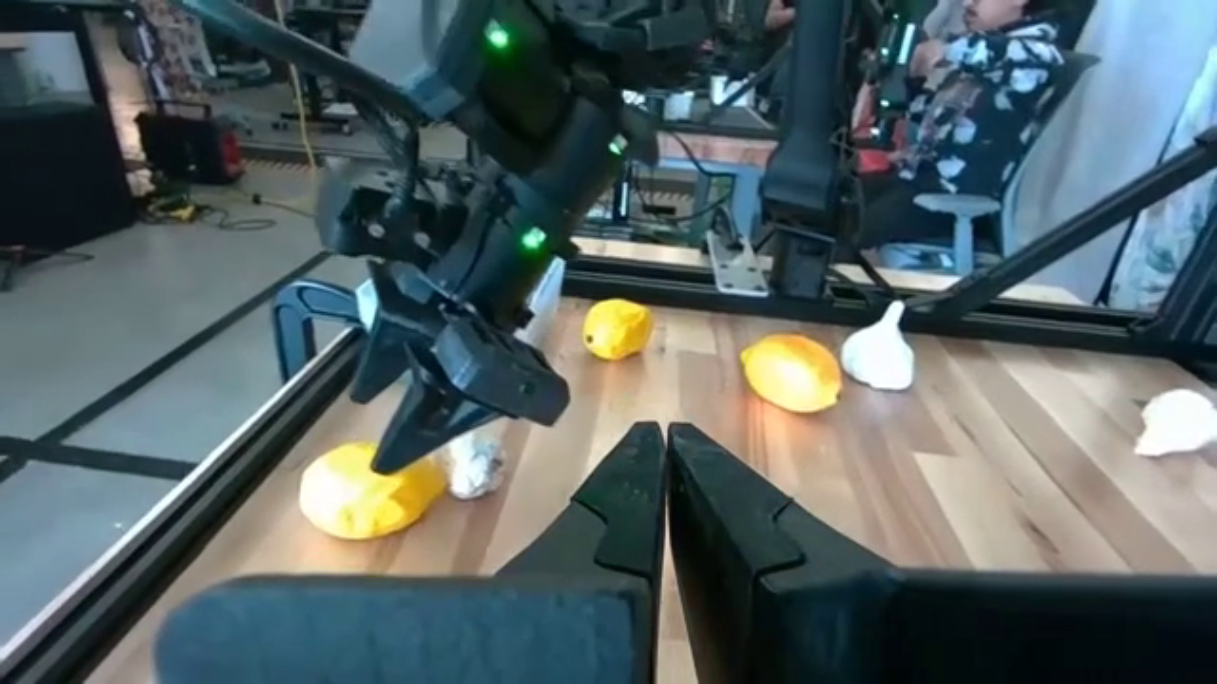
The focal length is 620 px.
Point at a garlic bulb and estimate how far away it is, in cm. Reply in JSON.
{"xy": [877, 352], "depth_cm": 49.6}
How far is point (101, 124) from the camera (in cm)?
288.3
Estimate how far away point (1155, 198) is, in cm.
52.8
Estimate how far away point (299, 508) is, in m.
0.34
